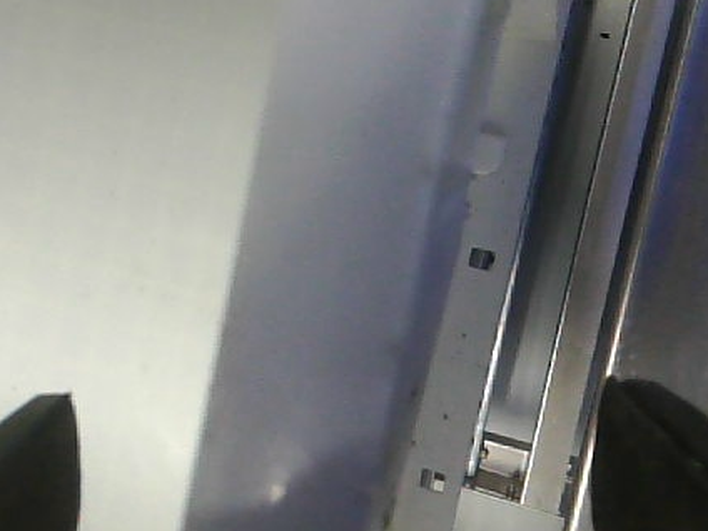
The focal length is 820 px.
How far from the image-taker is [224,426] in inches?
2.76

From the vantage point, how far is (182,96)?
299 millimetres

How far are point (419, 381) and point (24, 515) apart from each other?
0.127ft

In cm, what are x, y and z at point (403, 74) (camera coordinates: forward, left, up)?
(6.7, -0.4, 1.6)

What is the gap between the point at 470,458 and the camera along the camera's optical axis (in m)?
0.284

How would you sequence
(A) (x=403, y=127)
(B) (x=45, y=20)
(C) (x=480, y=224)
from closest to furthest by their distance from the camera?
(A) (x=403, y=127) → (C) (x=480, y=224) → (B) (x=45, y=20)

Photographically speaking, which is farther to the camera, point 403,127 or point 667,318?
point 667,318

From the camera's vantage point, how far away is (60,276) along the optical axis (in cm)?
31.5

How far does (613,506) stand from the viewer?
0.367 feet

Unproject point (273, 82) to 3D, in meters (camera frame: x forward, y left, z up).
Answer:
(0.069, 0.007, 0.015)

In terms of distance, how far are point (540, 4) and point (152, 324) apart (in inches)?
6.98

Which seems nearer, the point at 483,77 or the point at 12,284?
the point at 483,77

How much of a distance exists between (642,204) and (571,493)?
0.088 meters

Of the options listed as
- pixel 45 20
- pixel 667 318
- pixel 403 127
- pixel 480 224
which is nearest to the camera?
pixel 403 127

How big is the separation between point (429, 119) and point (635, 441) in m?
0.062

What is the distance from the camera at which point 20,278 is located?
0.319m

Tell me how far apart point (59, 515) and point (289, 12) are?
0.197ft

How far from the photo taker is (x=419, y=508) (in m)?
0.290

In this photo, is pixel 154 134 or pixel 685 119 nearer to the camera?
pixel 685 119

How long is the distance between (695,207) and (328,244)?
0.206m

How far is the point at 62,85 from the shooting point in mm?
311

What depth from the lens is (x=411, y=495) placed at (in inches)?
11.40

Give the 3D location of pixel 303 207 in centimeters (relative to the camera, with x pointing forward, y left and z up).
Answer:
(6.8, 0.4, 0.5)
